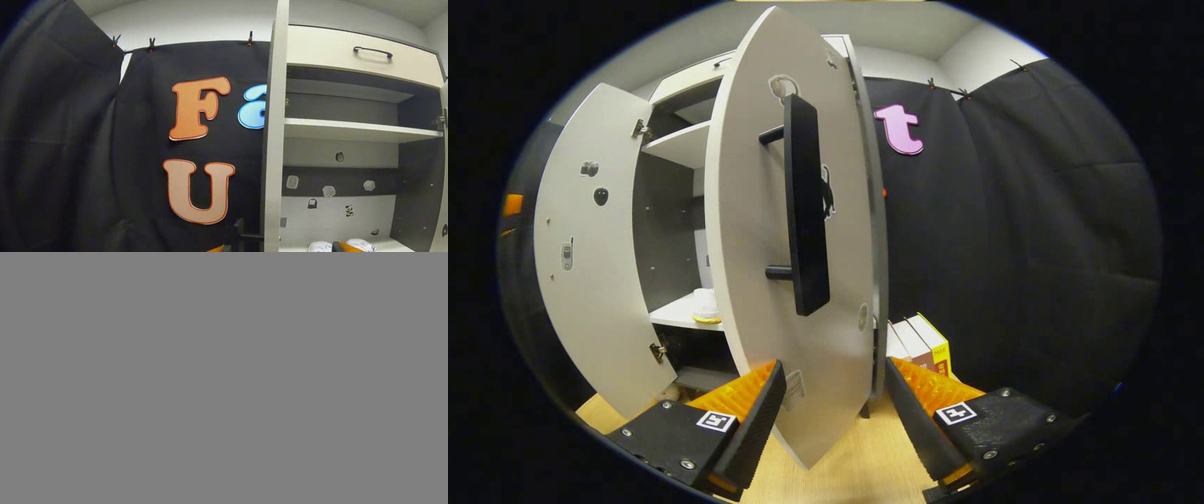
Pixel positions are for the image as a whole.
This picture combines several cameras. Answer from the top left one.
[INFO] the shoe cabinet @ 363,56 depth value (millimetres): 432
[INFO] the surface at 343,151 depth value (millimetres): 645
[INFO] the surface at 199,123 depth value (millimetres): 865
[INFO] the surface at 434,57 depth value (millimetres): 375
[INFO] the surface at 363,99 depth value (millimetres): 641
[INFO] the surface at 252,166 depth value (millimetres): 793
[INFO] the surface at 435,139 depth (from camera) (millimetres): 370
